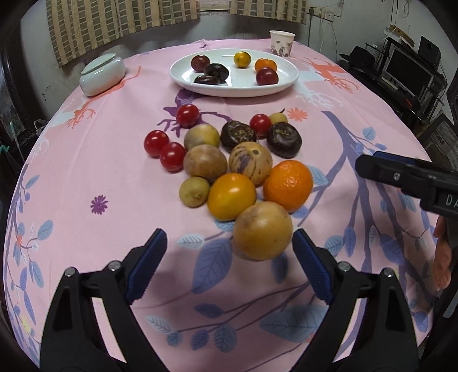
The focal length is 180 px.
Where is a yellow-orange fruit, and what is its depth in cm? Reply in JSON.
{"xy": [231, 196], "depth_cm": 13.4}
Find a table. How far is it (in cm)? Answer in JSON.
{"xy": [86, 177], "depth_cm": 17.9}
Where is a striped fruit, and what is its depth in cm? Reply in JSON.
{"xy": [250, 162], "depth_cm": 15.1}
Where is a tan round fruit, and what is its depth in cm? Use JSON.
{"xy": [263, 230], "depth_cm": 11.3}
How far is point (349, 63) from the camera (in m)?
0.845
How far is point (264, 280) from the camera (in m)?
0.124
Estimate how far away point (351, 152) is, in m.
0.203
